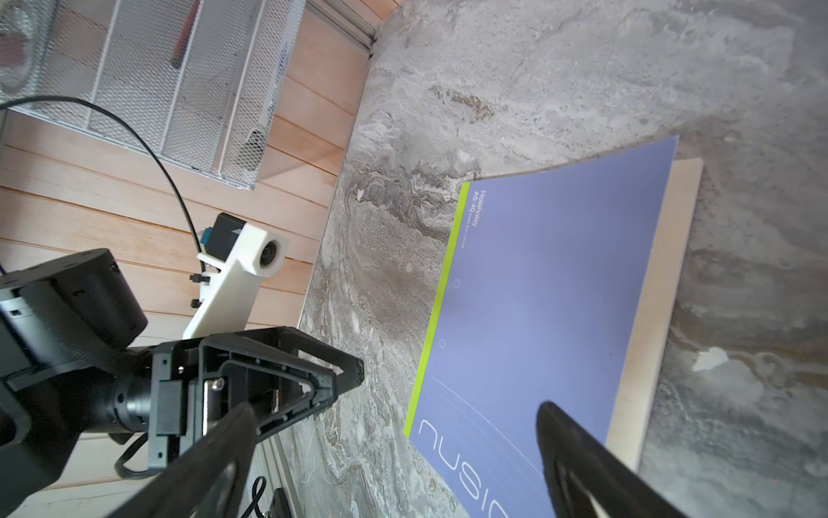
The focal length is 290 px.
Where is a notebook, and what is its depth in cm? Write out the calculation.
Pixel: (567, 241)
Opposite edges: (436, 296), (662, 347)
Span in pixels = sqrt((662 - 436)^2 + (347 - 296)^2) = 232 px
Actual span: about 15.4 cm
Distance from the camera = focal length * actual span / span in pixels = 290 * 15.4 / 232 = 19.2 cm
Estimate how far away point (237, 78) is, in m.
0.434
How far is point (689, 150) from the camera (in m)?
0.143
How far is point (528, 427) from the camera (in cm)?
17.9
